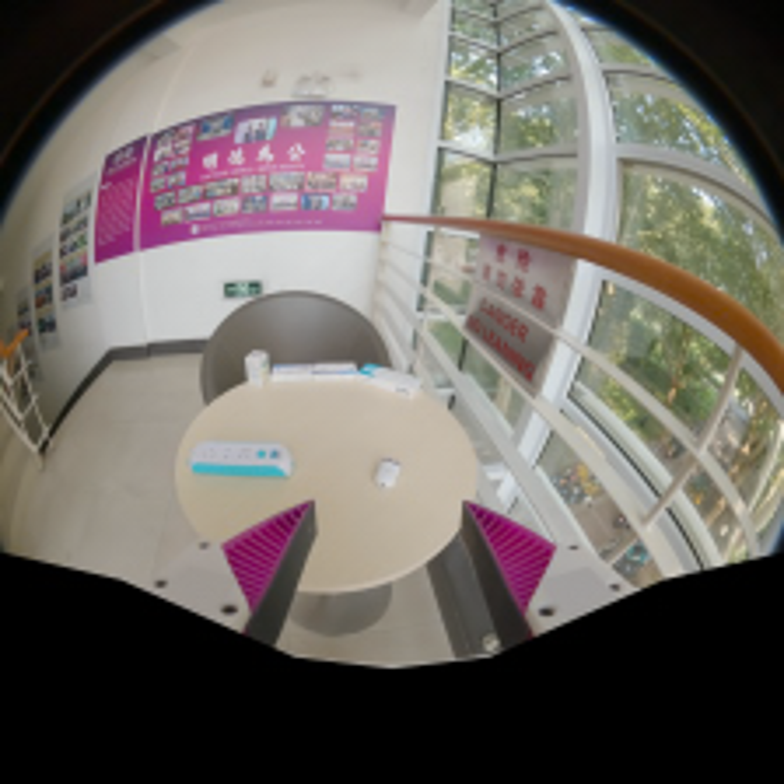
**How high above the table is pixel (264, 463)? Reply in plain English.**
Its height is 3.1 centimetres.

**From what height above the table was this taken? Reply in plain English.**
It's 39.7 centimetres up.

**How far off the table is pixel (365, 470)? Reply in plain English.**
It's 0.0 centimetres up.

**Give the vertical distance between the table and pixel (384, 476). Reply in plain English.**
Its height is 1.7 centimetres.

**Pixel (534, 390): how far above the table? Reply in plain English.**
It's 11.1 centimetres up.

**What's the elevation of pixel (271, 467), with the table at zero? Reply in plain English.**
It's 2.7 centimetres up.

